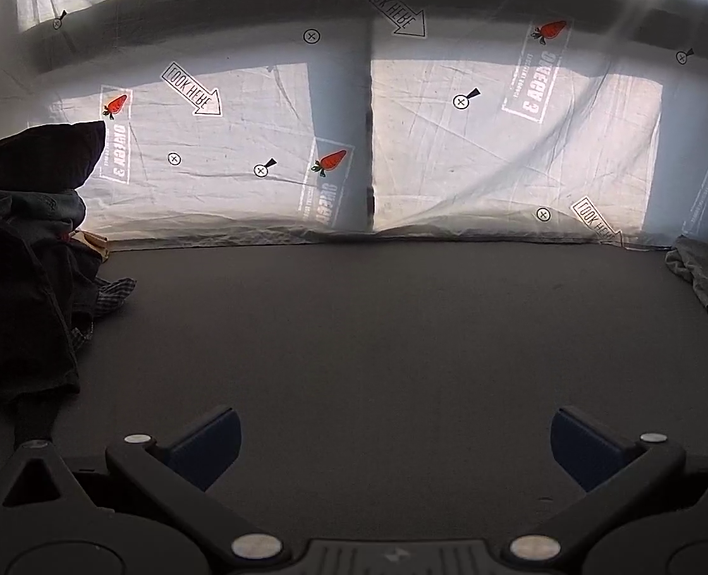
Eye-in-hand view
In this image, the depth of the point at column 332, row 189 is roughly 927 mm.
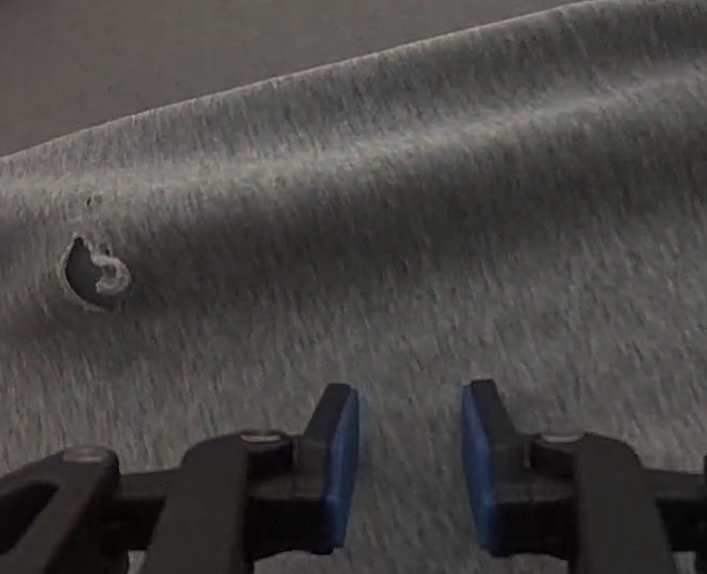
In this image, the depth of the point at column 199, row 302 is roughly 170 mm.
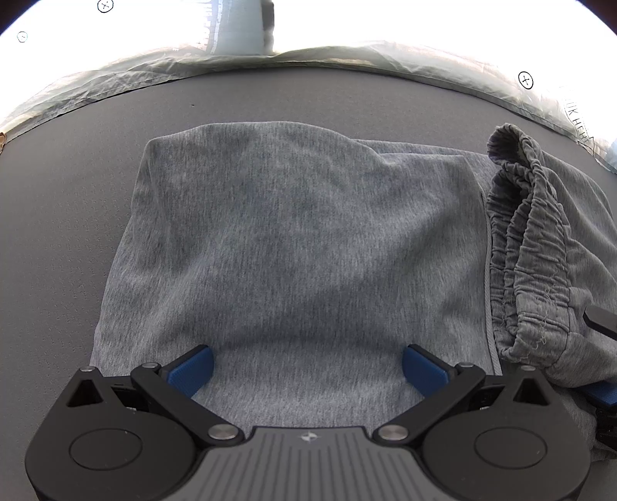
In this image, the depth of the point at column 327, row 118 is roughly 234 mm.
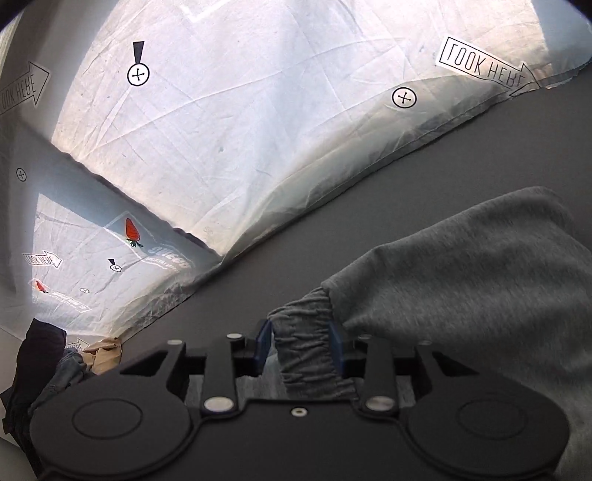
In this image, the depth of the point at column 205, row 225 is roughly 394 mm.
